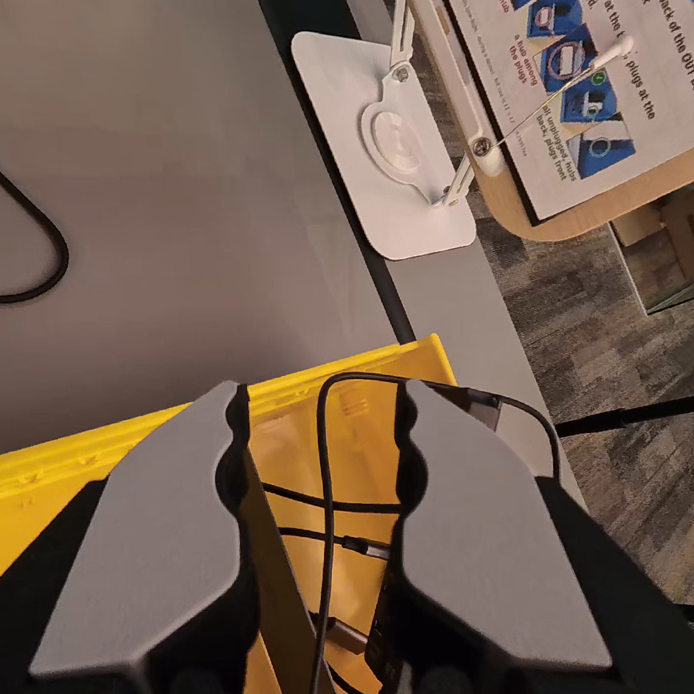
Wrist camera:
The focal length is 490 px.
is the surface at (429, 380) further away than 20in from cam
no
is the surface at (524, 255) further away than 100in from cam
no
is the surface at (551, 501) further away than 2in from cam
yes
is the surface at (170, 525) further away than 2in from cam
yes
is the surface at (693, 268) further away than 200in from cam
no
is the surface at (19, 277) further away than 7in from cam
yes
